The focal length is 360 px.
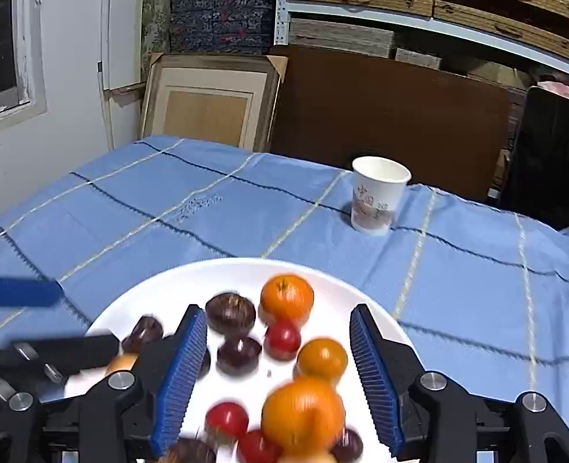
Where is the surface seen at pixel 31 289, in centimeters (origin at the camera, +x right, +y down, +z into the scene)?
(-14.4, 3.4, 16.4)

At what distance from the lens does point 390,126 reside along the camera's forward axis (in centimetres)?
115.8

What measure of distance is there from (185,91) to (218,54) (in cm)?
20.9

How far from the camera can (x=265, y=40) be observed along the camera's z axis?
1.30 metres

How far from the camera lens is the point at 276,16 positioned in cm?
118.5

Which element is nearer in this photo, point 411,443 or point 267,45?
point 411,443

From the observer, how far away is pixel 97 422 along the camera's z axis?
2.40 inches

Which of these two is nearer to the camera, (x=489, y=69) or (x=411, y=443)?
(x=411, y=443)

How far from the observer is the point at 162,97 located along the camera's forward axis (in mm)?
1413

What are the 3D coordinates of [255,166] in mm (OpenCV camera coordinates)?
(-48, -108, 587)

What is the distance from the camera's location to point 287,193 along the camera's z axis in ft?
1.71

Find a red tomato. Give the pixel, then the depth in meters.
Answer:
(282, 339), 0.264 meters

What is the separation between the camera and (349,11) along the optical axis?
1062 mm

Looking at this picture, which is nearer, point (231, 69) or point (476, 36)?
point (476, 36)

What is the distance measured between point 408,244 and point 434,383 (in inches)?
14.67

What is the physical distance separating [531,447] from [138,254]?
394 millimetres

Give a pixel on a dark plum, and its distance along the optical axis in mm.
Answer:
[238,355], 252 mm

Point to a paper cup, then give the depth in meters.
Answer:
[377, 195], 0.409 meters

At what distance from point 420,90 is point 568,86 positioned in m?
0.57

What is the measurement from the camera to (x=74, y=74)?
3.765 ft
